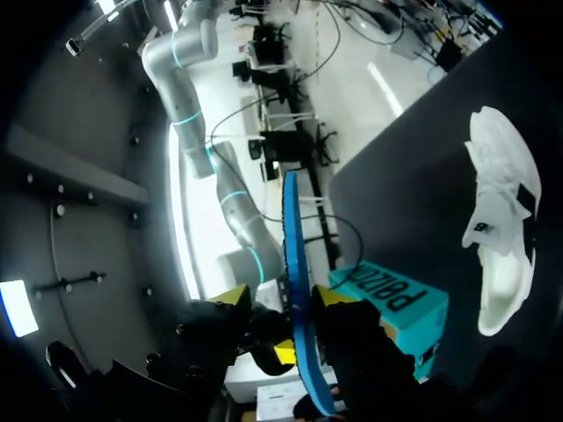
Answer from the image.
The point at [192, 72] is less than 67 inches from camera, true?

No.

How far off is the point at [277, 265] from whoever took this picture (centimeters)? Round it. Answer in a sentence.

The estimated depth of the point at [277, 265] from the camera is 42 centimeters.

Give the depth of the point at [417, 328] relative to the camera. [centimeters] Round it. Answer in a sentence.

The camera is separated from the point at [417, 328] by 23 centimeters.

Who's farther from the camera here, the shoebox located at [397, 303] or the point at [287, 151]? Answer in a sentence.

Checking the shoebox located at [397, 303] against the point at [287, 151], the farther from the camera turns out to be the point at [287, 151].

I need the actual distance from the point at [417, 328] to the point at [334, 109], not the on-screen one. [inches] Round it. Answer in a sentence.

A string stretched from the point at [417, 328] to the point at [334, 109] would measure 91 inches.

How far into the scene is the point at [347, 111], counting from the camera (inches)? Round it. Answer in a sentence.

From where the picture was taken, the point at [347, 111] is about 67 inches away.

